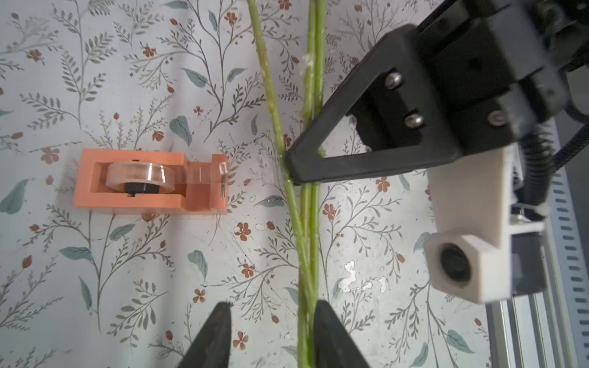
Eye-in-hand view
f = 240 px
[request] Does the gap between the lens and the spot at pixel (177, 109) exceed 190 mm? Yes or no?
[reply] Yes.
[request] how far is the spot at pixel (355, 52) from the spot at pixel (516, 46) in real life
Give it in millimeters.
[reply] 254
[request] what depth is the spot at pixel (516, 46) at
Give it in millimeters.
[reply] 98
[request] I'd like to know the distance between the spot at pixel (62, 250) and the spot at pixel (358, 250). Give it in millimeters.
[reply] 282
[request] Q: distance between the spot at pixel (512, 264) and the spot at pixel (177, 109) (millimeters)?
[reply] 287
